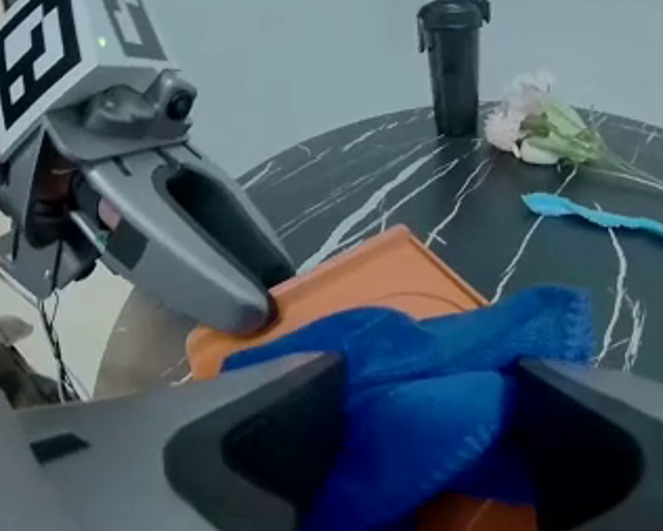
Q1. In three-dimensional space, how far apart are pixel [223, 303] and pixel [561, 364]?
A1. roughly 13.2 cm

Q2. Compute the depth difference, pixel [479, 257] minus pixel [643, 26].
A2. roughly -17.1 cm

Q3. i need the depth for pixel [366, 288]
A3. roughly 16.0 cm

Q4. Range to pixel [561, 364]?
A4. roughly 7.6 cm

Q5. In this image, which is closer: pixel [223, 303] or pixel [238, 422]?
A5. pixel [238, 422]

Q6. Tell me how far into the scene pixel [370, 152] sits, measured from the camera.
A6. roughly 45.2 cm

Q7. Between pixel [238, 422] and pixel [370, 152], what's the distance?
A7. roughly 44.3 cm

